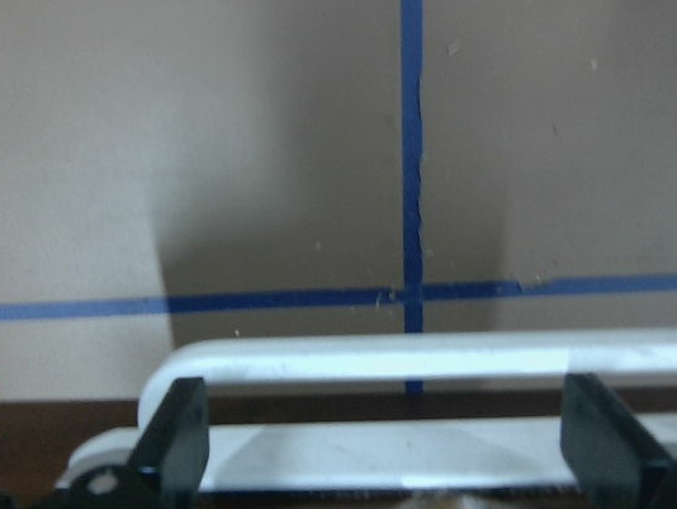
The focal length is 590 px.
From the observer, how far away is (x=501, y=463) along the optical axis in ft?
0.678

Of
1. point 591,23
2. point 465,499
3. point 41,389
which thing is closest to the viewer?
point 465,499

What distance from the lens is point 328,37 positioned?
0.270 meters

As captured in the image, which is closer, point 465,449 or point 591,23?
point 465,449

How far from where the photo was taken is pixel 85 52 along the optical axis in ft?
0.906

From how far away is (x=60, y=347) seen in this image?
1.076 feet

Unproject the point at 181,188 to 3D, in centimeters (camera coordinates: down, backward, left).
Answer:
(-3.3, -29.6, 7.8)

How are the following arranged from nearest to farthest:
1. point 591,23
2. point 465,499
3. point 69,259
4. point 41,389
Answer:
point 465,499, point 591,23, point 69,259, point 41,389

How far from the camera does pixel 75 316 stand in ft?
1.054

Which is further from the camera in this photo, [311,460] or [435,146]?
[435,146]

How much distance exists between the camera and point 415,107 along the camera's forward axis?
0.916ft

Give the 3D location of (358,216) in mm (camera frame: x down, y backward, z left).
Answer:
(-19, -298, -10)

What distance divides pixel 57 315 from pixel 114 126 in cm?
11.0

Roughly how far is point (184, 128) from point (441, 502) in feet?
0.655

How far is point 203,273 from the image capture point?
0.311 metres

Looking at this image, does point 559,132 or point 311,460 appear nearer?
point 311,460

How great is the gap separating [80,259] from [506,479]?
0.232 m

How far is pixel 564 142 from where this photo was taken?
0.927 feet

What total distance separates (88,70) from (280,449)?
196mm

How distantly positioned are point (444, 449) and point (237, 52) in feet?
0.635

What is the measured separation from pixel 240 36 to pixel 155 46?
0.132 ft

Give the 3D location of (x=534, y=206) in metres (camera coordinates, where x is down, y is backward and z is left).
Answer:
(-0.024, -0.293, -0.097)

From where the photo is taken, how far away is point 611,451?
11.6 cm
